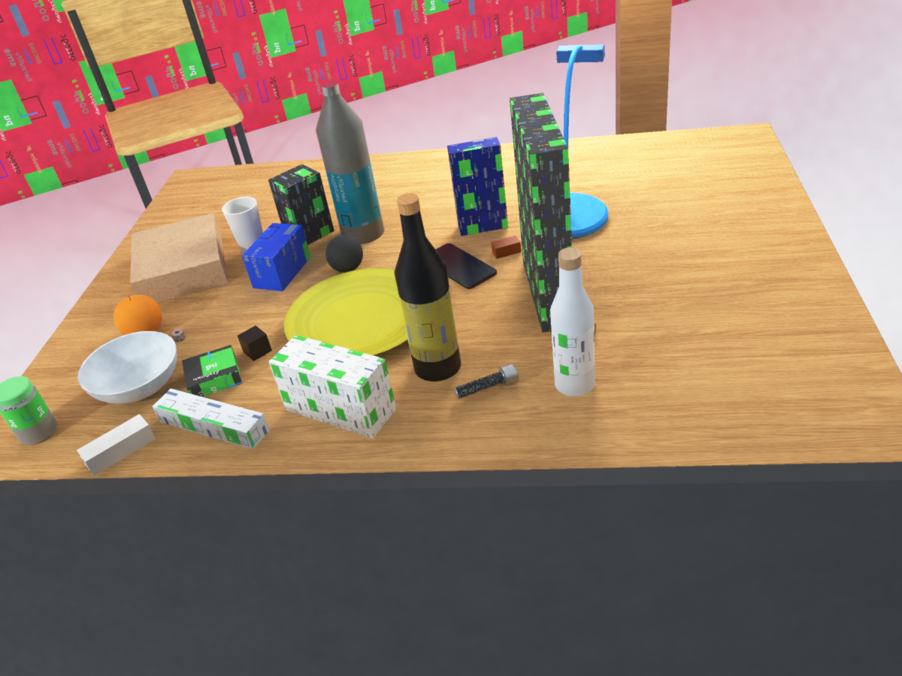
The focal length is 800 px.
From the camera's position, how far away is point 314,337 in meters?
1.360

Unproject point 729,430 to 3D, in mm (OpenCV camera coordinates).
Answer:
(380, 126, 1092)

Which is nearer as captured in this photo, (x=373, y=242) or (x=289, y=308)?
(x=289, y=308)

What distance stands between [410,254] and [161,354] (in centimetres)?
51.8

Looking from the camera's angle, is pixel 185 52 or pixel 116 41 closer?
pixel 116 41

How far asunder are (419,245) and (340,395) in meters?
0.241

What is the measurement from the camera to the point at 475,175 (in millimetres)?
1494

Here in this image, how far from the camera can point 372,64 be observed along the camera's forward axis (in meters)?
3.898

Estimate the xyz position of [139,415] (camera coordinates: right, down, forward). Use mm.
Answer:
(-476, 119, 1223)

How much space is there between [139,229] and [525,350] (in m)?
0.976

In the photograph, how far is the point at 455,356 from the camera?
123.6cm

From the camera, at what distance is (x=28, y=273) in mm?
3022

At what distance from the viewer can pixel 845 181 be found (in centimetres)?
280.0

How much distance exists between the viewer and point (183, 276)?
1.504 metres

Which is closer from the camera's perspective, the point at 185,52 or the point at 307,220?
the point at 307,220

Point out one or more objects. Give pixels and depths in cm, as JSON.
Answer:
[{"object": "bottle", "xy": [348, 167], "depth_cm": 149.2}, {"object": "cup", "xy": [243, 221], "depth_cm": 153.4}]

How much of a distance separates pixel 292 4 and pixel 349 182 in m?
2.462

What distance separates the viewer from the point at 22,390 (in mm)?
1197
